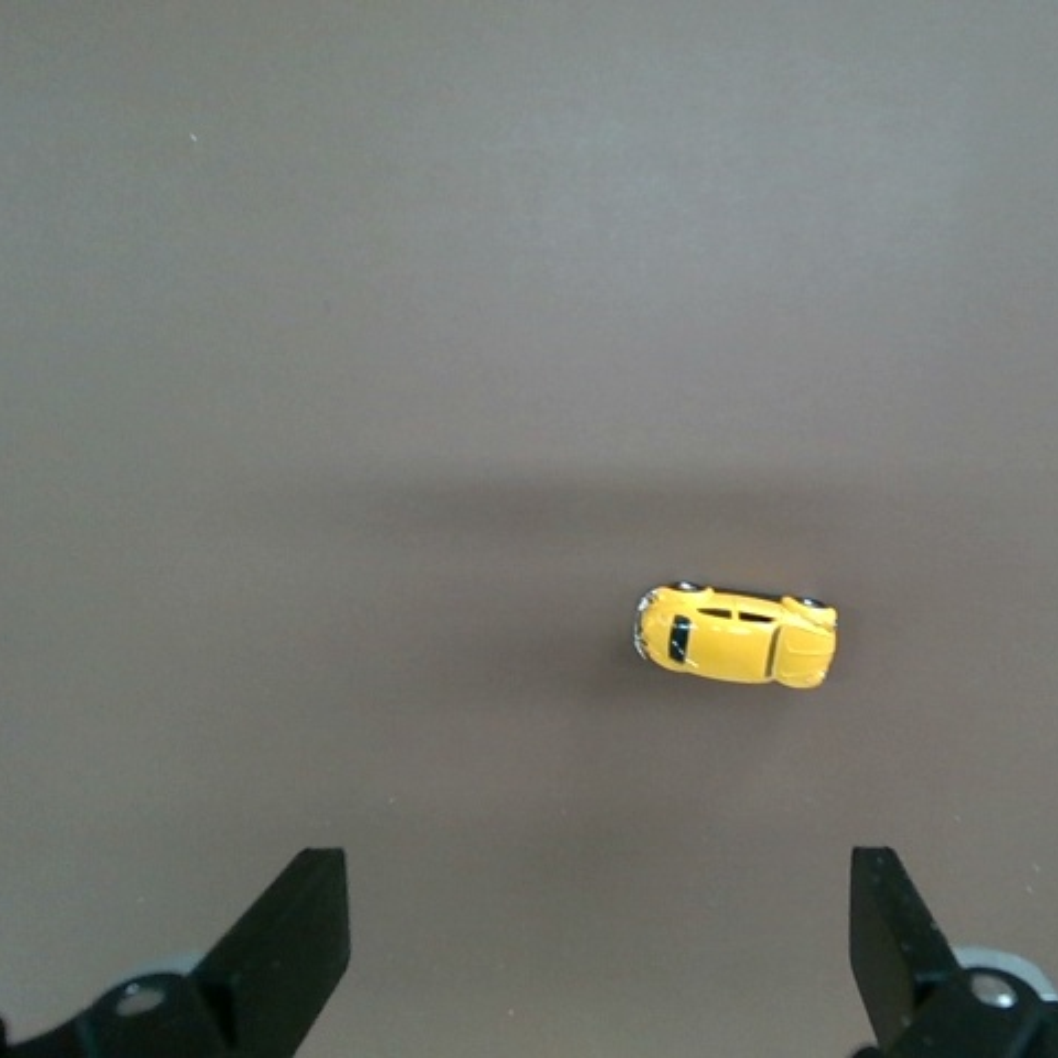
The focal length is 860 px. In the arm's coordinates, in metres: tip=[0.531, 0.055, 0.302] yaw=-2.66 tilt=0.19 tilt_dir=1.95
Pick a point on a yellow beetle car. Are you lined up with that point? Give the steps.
Yellow beetle car: at (743, 638)
Going straight down, the gripper lands at: (645, 494)
Offset right in the image ~ 0.052 m
Offset up in the image ~ -0.070 m
Image right, in the arm's axes = (cos(yaw), sin(yaw)) = (cos(-2.66), sin(-2.66)) = (-0.886, -0.463)
Image up, in the arm's axes = (-sin(yaw), cos(yaw)) = (0.463, -0.886)
Move = offset right * image right + offset up * image up = 0.052 * (-0.886, -0.463) + (-0.070) * (0.463, -0.886) = (-0.078, 0.038) m
Target = tip + move = (0.531, 0.055) + (-0.078, 0.038) = (0.453, 0.093) m
Distance to move = sqrt((-0.078)**2 + 0.038**2) = 0.087 m
Lined up (within 0.02 m)? 0.087 >= 0.02, so no
